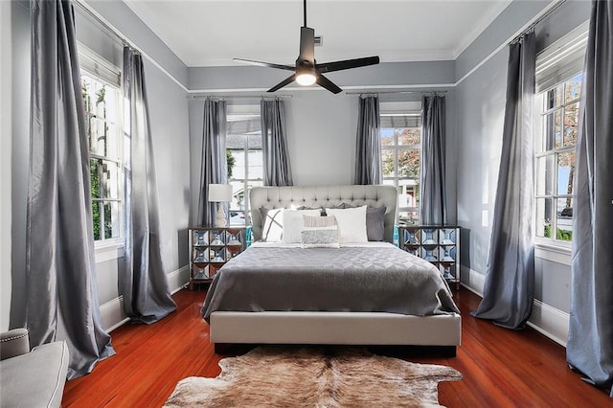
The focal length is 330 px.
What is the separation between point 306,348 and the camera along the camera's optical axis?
249cm

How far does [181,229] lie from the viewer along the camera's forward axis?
4.38 m

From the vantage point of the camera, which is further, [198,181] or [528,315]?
[198,181]

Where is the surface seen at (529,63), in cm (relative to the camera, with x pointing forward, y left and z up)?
(282, -192, 121)

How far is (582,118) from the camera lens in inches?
86.7

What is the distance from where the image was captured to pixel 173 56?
166 inches

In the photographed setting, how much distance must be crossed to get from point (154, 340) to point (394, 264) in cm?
206

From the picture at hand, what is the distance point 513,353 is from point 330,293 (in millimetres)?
1431

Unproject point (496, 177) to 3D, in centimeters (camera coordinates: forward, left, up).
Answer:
(353, -205, 28)

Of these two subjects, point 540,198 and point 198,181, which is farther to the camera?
point 198,181

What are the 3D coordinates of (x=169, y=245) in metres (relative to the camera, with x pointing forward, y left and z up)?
(4.04, 1.69, -0.51)

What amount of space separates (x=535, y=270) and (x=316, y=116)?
314cm

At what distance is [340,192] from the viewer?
4434mm

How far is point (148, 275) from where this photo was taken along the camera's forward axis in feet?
10.8

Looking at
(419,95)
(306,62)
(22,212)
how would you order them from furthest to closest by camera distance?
(419,95) → (306,62) → (22,212)

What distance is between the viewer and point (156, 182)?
3.46m

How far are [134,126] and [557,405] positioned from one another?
12.4 ft

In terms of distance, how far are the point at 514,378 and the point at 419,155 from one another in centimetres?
312

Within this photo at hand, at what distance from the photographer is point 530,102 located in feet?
9.25

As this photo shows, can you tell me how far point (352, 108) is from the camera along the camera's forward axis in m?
4.58

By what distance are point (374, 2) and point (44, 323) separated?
3.79 metres

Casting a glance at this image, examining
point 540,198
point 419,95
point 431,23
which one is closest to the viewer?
point 540,198
